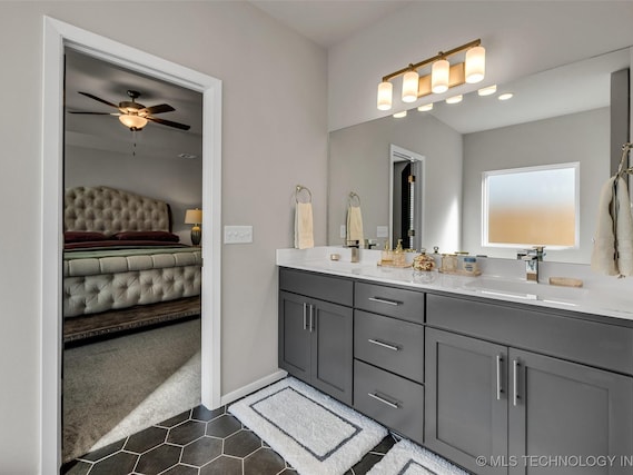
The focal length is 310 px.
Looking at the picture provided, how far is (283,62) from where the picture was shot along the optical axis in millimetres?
2329

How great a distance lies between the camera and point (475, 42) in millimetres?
1764

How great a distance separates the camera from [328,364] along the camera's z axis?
197 centimetres

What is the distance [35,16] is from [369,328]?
216cm

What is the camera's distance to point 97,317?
10.8 feet

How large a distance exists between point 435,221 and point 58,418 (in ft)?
7.47

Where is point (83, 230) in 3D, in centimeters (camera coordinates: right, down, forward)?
(-362, -10, 488)

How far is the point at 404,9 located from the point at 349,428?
8.97ft

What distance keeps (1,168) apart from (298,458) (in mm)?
1851

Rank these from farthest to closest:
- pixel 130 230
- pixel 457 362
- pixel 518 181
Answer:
pixel 130 230, pixel 518 181, pixel 457 362

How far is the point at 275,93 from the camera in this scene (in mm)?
2282

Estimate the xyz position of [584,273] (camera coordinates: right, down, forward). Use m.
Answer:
(1.34, 0.18, 1.49)

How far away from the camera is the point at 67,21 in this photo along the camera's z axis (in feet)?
4.73

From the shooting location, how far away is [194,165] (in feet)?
20.0

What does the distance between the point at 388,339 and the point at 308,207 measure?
1198mm

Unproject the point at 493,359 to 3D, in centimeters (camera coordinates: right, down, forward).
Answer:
(75, 52, 128)

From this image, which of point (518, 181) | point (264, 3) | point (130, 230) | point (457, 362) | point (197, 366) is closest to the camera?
point (457, 362)

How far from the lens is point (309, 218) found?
7.98 feet

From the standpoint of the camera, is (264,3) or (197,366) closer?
(264,3)

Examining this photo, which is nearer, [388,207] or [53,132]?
[53,132]

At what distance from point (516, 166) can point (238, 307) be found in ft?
6.32

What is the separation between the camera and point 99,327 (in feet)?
10.0

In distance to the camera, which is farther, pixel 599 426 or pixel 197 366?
pixel 197 366
